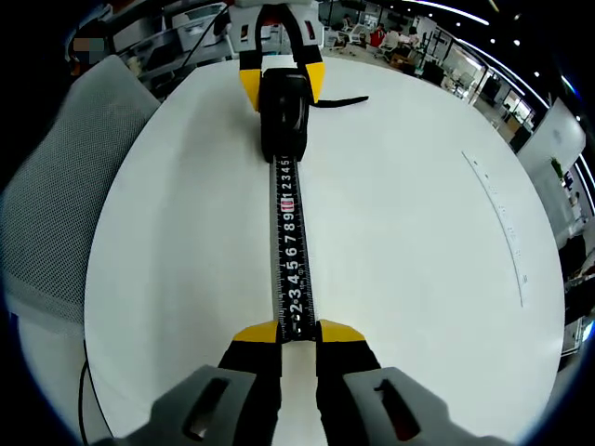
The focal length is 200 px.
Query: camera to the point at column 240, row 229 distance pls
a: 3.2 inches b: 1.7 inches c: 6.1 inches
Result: c
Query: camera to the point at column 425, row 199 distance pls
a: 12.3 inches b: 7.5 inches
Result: b
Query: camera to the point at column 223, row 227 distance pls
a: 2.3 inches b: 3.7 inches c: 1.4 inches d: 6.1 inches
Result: d
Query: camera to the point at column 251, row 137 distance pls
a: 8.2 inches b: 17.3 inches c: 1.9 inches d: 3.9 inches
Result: a
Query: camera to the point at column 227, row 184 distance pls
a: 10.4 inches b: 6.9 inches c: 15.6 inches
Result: b
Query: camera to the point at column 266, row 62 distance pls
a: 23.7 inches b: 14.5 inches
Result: b
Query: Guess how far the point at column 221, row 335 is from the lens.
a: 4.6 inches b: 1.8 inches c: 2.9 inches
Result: a
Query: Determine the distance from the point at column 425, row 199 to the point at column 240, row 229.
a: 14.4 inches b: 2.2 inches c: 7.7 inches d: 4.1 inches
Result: c
